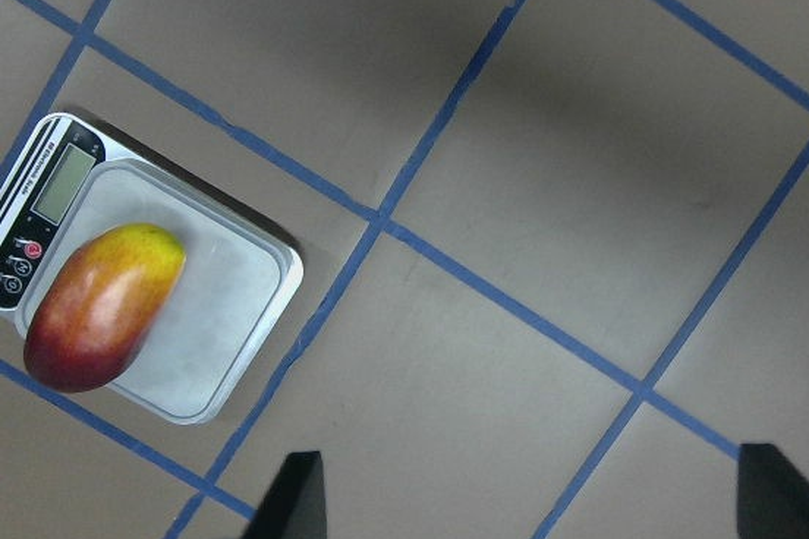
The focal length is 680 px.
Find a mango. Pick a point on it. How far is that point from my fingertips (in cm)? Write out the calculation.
Where the fingertips would meet: pixel (525, 463), depth ≈ 16.0 cm
Mango: pixel (103, 303), depth ≈ 39.8 cm
Forward = object depth − fingertip depth = 39.8 − 16.0 = 23.8 cm
Right of the fingertips ≈ -22.9 cm
Down from the fingertips ≈ -0.8 cm
Straight-line distance = √(forward² + right² + down²) = √(23.8² + (-22.9)² + (-0.8)²) = 33.0 cm
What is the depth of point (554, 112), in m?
0.49
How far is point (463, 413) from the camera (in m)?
0.51
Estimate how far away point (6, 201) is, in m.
0.46
